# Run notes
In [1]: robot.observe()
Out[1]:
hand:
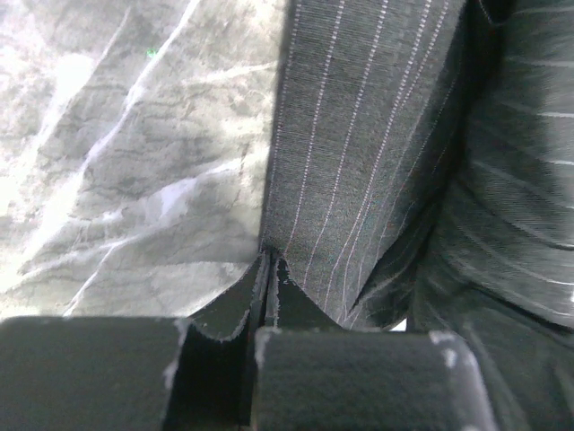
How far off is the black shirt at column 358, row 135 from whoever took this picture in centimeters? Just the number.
12.5
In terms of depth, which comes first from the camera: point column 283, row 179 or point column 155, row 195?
point column 155, row 195
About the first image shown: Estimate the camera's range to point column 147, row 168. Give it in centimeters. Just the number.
10.2
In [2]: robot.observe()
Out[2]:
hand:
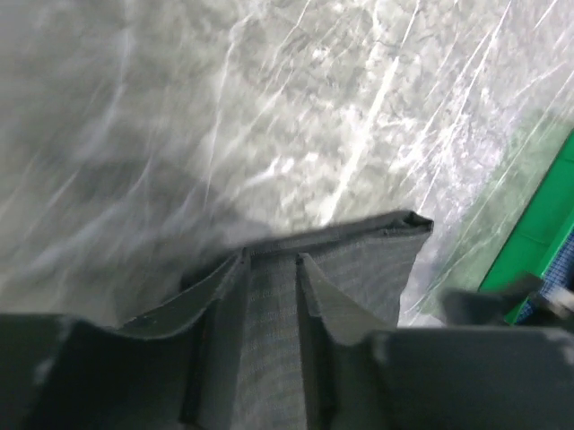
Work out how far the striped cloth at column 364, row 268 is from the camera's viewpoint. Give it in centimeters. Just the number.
23.7
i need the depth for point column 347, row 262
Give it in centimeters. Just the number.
22.0
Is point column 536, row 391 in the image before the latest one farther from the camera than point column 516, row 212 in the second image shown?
no
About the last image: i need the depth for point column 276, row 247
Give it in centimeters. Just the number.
17.5
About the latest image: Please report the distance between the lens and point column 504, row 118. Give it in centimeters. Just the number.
30.9
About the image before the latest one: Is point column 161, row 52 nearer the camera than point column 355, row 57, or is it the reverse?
point column 161, row 52
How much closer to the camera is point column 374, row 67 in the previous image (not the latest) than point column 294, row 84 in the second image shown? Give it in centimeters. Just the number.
2.9
